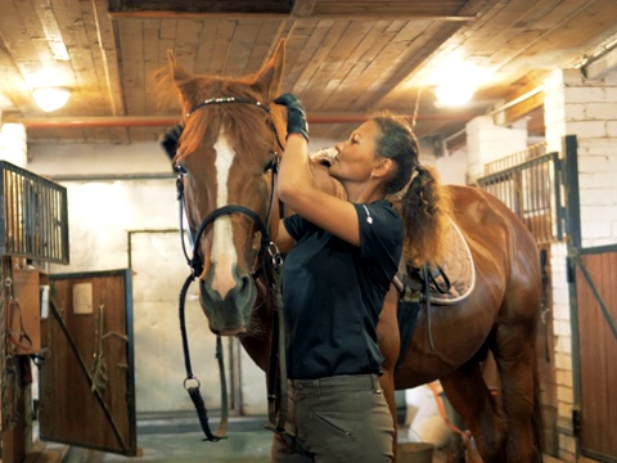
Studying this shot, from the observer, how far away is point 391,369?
8.21 feet

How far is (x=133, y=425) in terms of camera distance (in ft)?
20.0

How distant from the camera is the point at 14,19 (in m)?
4.55

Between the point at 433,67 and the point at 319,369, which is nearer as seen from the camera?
the point at 319,369

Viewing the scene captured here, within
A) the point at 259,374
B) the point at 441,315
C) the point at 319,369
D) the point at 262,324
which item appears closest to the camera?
the point at 319,369

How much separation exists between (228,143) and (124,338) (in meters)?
4.28

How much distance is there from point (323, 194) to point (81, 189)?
669 cm

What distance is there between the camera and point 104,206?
8.28 meters

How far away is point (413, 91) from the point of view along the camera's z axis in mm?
6652

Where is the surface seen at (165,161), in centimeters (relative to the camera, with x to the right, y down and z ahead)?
(-140, -68, 839)

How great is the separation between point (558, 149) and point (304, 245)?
401 cm

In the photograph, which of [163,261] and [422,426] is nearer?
[422,426]

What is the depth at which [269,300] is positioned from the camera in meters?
2.30

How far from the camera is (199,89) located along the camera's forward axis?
2.29 meters

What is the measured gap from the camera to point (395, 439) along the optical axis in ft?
7.63

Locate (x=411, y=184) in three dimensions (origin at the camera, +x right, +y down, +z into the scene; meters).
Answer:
(0.29, -0.13, 2.44)

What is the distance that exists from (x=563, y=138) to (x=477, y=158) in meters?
1.73

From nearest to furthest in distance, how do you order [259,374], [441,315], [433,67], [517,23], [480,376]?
[441,315] < [480,376] < [517,23] < [433,67] < [259,374]

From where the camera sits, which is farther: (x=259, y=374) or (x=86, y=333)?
(x=259, y=374)

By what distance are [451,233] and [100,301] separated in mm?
3720

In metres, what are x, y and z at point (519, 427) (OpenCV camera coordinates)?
(0.90, 0.83, 3.64)

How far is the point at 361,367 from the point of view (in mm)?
1952

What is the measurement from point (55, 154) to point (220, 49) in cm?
357
